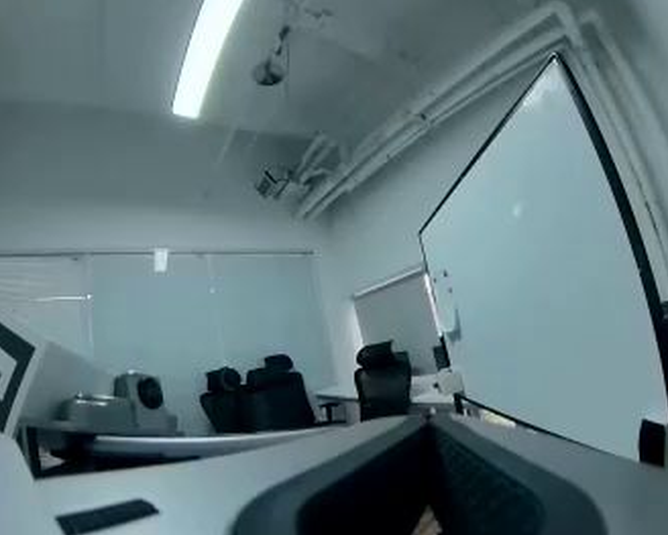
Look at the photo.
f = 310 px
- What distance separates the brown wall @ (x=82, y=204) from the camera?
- not found
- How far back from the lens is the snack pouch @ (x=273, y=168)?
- not in the image
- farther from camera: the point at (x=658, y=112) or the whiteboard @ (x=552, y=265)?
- the point at (x=658, y=112)
